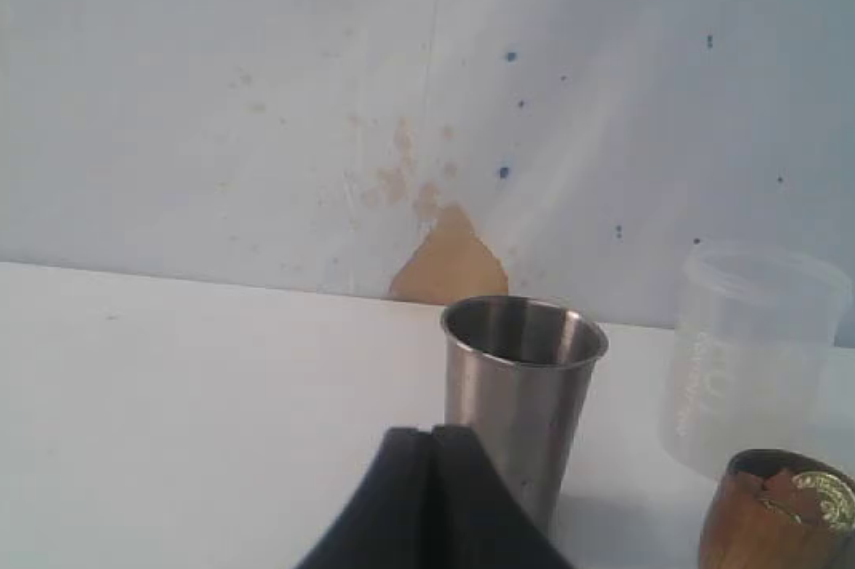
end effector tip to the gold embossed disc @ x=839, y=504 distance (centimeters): 34.0
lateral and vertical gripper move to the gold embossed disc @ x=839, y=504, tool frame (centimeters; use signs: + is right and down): [20.1, 17.1]
